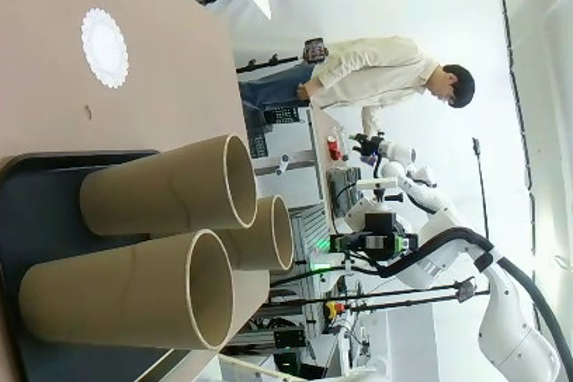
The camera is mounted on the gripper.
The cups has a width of three inches.
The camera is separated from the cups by thirteen inches.
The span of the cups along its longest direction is seven inches.
